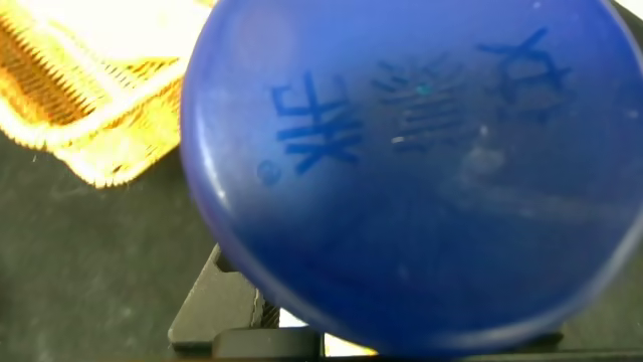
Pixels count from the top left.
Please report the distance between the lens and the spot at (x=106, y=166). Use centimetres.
20.6 centimetres
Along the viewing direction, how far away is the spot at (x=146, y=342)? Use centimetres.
19.4 centimetres
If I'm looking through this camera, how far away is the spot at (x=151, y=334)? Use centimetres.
19.5 centimetres
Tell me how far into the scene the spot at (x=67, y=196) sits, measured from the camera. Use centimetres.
21.6 centimetres
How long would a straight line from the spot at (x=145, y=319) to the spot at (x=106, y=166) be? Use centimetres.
9.9 centimetres
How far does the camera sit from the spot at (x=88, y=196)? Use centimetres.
21.8 centimetres
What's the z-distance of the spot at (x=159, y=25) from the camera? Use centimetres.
21.6 centimetres
